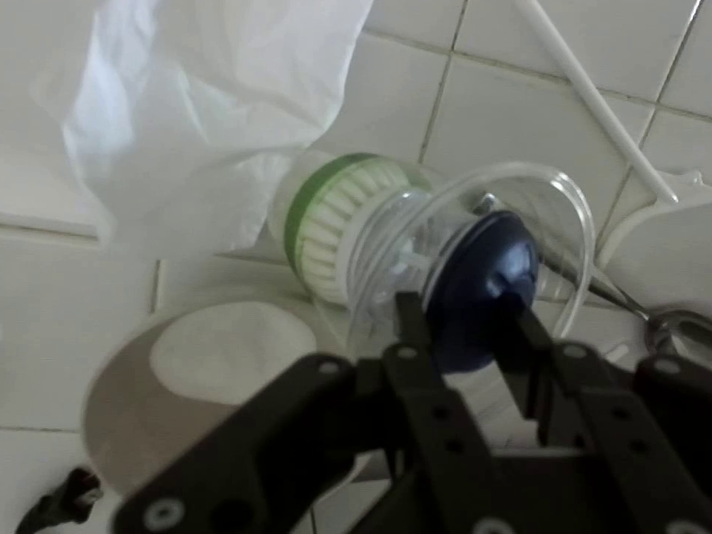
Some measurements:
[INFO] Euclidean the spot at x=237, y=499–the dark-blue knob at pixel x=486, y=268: 104 millimeters
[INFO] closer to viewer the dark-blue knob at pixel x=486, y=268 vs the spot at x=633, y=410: the spot at x=633, y=410
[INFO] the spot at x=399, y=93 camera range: 243 millimeters
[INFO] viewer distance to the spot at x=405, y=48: 235 millimeters
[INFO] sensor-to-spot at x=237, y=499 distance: 85 millimeters
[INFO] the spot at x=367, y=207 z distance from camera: 200 millimeters
